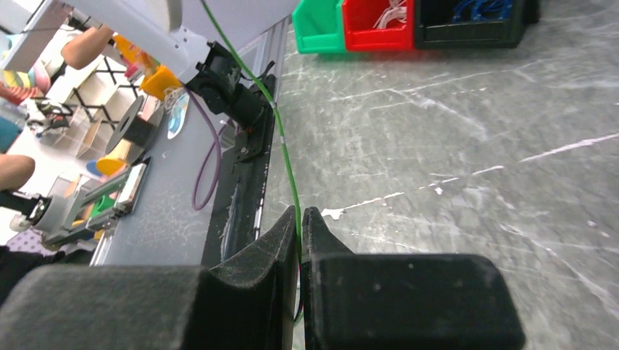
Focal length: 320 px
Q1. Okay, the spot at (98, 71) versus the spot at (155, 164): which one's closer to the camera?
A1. spot at (155, 164)

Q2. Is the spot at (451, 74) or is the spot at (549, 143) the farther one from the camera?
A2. spot at (451, 74)

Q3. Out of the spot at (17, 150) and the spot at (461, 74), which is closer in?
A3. spot at (461, 74)

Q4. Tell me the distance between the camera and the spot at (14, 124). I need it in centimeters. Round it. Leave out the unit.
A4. 222

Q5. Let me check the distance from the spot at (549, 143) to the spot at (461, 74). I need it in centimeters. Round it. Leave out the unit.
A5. 14

